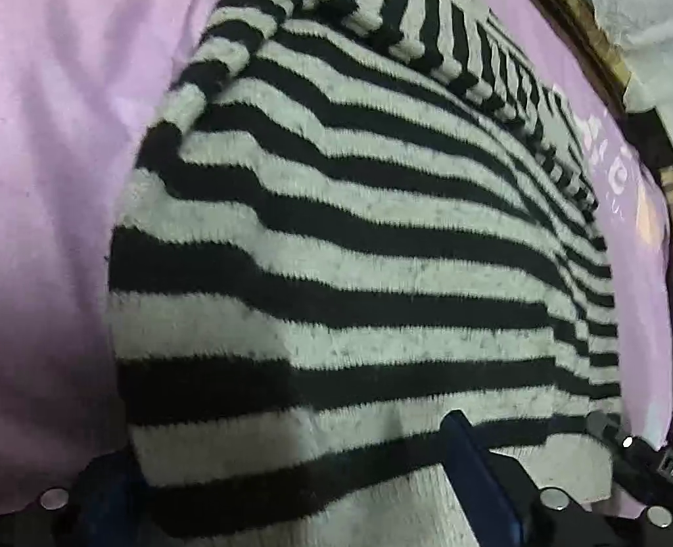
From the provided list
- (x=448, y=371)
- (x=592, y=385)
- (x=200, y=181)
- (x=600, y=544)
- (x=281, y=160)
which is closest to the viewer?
(x=600, y=544)

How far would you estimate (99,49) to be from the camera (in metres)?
0.094

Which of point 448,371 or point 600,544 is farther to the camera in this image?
point 448,371

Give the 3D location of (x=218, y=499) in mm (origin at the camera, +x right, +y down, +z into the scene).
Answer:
(-27, 52, 80)

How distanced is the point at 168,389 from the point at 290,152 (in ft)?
0.287

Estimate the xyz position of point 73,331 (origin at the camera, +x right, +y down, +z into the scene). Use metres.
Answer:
(-0.061, 0.012, 0.080)

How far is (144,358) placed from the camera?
0.264 feet

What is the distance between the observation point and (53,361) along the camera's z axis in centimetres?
7.6

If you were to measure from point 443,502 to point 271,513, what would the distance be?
0.075 meters

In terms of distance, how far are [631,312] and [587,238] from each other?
234 millimetres

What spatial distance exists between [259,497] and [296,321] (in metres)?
0.051

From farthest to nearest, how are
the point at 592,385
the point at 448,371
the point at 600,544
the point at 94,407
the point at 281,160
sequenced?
the point at 592,385 → the point at 448,371 → the point at 281,160 → the point at 94,407 → the point at 600,544

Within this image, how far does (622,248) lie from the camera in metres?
0.502

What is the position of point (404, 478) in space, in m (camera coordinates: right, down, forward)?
(0.024, 0.068, 0.123)

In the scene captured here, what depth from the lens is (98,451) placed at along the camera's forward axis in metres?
0.079

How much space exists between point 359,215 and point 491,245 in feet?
0.238

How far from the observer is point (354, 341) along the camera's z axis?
12.9 centimetres

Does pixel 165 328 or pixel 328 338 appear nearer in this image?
pixel 165 328

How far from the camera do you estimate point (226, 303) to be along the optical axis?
0.316ft

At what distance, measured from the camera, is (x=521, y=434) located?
0.558 feet

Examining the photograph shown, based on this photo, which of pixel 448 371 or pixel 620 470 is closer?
pixel 448 371

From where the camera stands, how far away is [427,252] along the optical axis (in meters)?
0.160

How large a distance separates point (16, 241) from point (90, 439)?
0.168 ft
